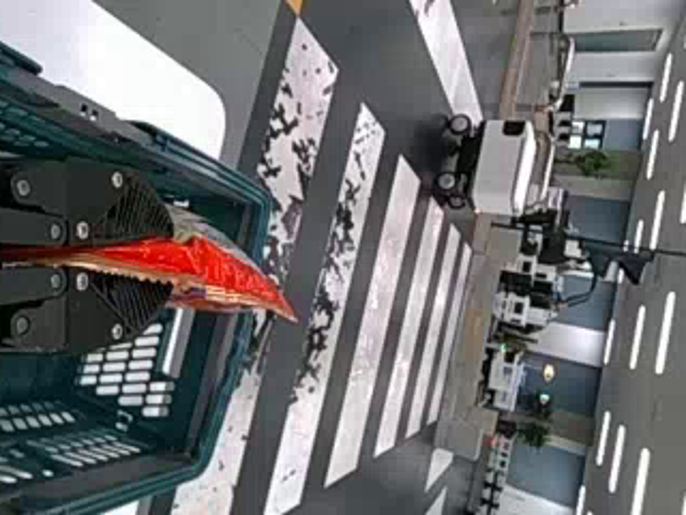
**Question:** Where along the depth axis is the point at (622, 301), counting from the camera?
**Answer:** Depth: 11.58 m.

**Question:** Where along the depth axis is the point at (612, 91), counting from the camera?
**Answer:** Depth: 13.61 m.

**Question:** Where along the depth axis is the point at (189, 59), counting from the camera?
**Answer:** Depth: 1.41 m.

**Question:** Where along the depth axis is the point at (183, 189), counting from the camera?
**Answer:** Depth: 0.32 m.

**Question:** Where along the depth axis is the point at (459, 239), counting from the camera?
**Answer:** Depth: 5.37 m.

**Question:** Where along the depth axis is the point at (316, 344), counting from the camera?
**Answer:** Depth: 2.50 m.

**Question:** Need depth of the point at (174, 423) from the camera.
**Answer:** Depth: 0.32 m.

